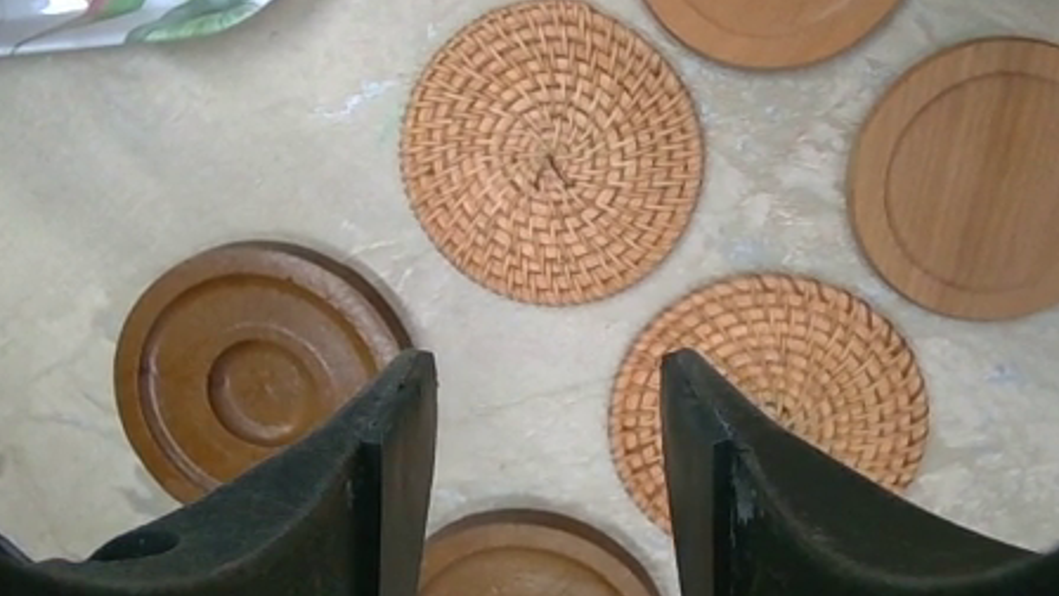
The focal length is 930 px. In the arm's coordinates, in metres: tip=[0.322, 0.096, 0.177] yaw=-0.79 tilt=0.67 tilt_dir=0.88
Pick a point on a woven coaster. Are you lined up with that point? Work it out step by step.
Woven coaster: pixel (551, 135)
Where the gripper would land if lowered straight down: (593, 208)
Error right in the image ≈ -0.014 m
Error up in the image ≈ 0.023 m
Image right, in the arm's axes = (cos(yaw), sin(yaw)) = (cos(-0.79), sin(-0.79)) = (0.704, -0.710)
Image up, in the arm's axes = (-sin(yaw), cos(yaw)) = (0.710, 0.704)
Move = error right · image right + error up · image up = -0.014 · (0.704, -0.710) + 0.023 · (0.710, 0.704) = (0.006, 0.026) m
Goal = tip + move = (0.322, 0.096) + (0.006, 0.026) = (0.328, 0.122) m
Length of the move = √(0.006² + 0.026²) = 0.027 m
Lined up (within 0.02 m)? 0.027 ≥ 0.02, so no
